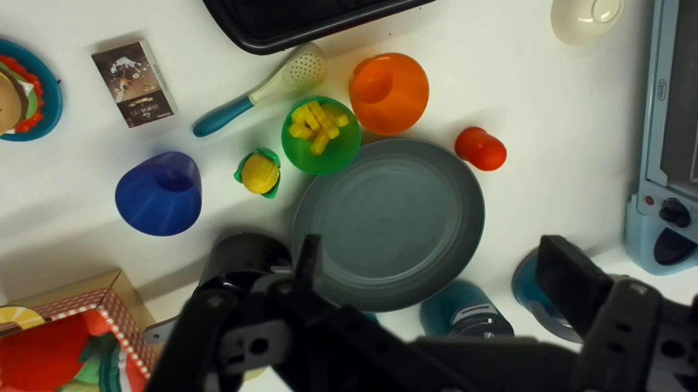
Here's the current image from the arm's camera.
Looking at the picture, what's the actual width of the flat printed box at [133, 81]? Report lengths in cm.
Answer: Looks like 5.3 centimetres.
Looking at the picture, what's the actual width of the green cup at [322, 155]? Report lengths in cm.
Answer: Looks like 7.9 centimetres.
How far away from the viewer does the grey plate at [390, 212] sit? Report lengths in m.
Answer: Depth: 0.526 metres.
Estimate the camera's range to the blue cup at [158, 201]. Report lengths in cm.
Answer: I'd say 43.9 centimetres.
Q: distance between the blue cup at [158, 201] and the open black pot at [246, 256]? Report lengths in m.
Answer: Just about 0.113 metres.
